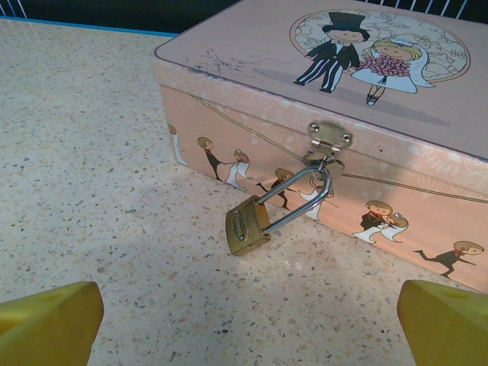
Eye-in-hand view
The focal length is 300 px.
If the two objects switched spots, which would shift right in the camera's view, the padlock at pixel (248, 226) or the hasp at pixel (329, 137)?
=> the padlock
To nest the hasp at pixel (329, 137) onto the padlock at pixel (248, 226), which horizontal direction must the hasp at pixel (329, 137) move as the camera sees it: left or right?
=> left
